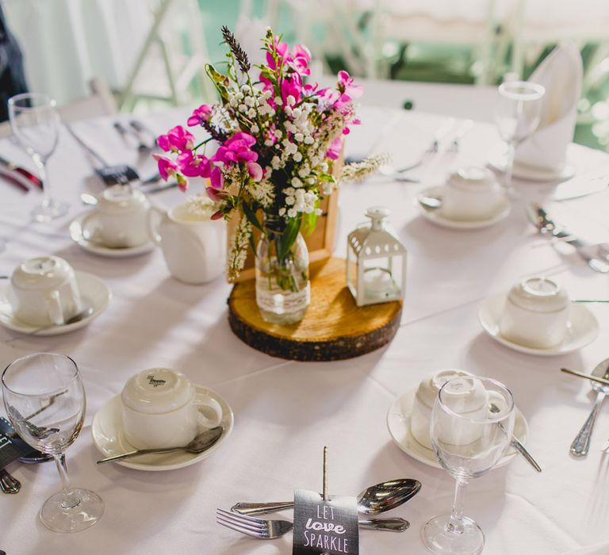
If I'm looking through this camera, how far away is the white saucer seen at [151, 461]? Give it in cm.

114.1

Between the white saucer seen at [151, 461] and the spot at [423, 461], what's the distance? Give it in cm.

28.5

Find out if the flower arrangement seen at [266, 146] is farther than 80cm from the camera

Yes

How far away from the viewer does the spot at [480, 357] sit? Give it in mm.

1321

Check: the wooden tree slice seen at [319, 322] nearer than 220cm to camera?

Yes

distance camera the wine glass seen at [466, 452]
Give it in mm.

1017

